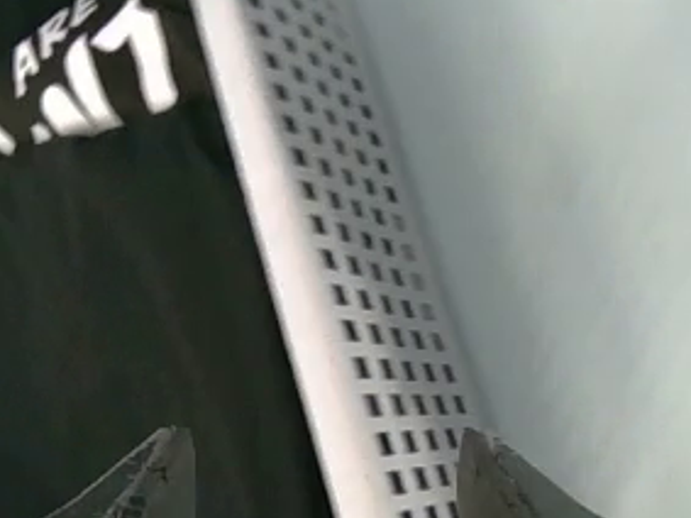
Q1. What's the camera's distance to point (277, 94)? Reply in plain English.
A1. The range from the camera to point (277, 94) is 26.4 cm.

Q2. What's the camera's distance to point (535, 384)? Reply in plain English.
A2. The range from the camera to point (535, 384) is 30.2 cm.

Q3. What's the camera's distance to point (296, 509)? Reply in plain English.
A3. The range from the camera to point (296, 509) is 26.9 cm.

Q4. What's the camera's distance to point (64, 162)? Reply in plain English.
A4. The range from the camera to point (64, 162) is 30.8 cm.

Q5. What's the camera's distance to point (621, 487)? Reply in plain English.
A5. The range from the camera to point (621, 487) is 28.0 cm.

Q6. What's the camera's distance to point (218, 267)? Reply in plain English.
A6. The range from the camera to point (218, 267) is 27.1 cm.

